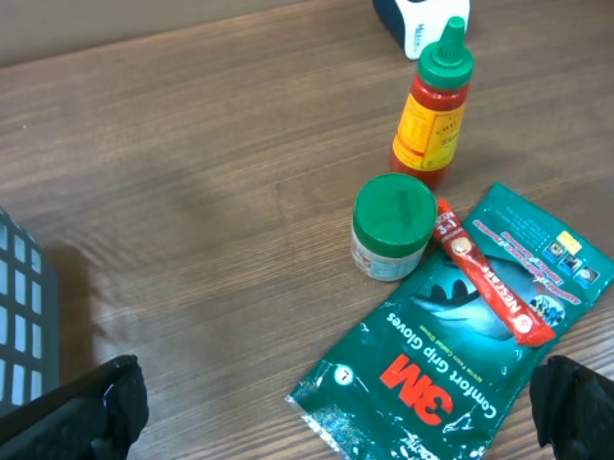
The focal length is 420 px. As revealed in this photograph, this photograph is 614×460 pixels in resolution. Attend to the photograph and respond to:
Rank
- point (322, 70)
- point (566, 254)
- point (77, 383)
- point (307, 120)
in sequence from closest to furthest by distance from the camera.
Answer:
point (77, 383)
point (566, 254)
point (307, 120)
point (322, 70)

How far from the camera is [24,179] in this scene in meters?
0.470

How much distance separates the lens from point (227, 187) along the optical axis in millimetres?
444

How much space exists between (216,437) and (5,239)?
220 millimetres

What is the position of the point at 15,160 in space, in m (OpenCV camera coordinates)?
(-0.318, -0.077, 0.483)

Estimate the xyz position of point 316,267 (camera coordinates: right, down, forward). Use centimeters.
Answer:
(1.0, 3.6, 39.5)

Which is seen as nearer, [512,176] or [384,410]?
[384,410]

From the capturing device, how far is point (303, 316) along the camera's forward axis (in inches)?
14.74

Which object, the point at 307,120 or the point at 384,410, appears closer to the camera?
the point at 384,410

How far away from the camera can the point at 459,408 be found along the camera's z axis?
0.312 metres

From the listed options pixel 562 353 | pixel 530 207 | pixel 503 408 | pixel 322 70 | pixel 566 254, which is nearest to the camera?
pixel 503 408

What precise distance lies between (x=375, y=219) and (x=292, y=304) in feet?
0.387

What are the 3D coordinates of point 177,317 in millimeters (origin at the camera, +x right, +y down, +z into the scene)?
(-116, 79, 385)

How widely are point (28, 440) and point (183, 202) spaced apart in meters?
0.388

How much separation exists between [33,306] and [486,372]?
362 mm

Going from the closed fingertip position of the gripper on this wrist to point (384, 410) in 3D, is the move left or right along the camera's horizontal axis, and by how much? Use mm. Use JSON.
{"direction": "right", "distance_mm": 52}

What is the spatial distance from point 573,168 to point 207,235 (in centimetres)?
39.1

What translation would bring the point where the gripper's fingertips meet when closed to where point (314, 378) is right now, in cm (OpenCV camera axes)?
(-0.2, 8.7, 24.1)

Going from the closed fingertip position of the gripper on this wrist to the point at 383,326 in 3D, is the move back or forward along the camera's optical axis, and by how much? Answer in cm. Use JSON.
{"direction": "forward", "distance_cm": 25.4}

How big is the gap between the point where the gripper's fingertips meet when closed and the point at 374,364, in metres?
0.255

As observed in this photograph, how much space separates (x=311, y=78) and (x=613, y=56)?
38.7cm

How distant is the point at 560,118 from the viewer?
0.453m

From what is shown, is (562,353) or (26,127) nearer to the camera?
(562,353)

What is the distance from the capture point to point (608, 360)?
33.2 centimetres

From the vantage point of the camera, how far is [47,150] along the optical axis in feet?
1.597

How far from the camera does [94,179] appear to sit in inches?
18.23

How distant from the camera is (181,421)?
0.344 meters
